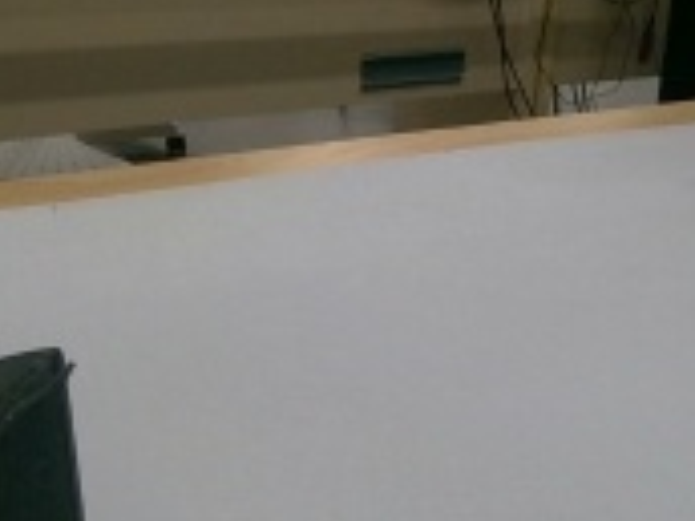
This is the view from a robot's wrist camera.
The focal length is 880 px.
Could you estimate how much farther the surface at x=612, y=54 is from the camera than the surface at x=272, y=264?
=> 1.4 m
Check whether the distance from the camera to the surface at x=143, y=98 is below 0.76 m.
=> nope
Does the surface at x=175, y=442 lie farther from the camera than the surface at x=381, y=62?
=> nope
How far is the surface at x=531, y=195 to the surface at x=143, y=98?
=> 1.1 m
